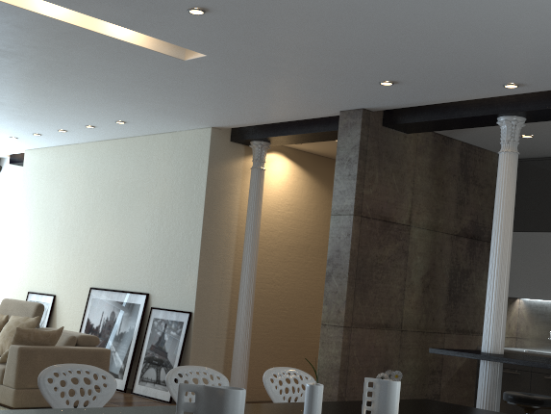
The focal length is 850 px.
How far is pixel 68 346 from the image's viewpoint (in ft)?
25.9

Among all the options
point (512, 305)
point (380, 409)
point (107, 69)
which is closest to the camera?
point (380, 409)

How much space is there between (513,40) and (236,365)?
4797 millimetres

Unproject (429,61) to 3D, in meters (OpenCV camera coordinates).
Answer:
(1.08, -1.03, 6.25)

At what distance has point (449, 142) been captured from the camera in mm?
8854

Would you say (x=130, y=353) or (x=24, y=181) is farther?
(x=24, y=181)

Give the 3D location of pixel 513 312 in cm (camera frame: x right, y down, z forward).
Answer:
(266, 119, 979)

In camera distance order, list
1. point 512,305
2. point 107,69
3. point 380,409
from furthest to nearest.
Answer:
1. point 512,305
2. point 107,69
3. point 380,409

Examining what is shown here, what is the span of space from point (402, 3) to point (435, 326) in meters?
4.36

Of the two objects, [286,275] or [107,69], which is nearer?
[107,69]

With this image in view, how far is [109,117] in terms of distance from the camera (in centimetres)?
921

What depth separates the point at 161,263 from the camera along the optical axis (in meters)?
9.58

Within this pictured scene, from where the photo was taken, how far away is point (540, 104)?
7003 millimetres

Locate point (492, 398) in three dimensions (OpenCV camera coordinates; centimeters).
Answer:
(177, 156, 706)

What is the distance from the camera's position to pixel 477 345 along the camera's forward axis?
9242 mm

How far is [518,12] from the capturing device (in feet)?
16.9

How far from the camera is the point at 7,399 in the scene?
7.33 meters

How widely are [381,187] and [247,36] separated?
8.51 ft

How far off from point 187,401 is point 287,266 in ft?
19.2

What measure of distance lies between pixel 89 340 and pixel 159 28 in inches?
136

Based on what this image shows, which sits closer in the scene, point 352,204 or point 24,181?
point 352,204

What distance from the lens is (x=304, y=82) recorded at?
7.09 m

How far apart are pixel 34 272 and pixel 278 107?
201 inches
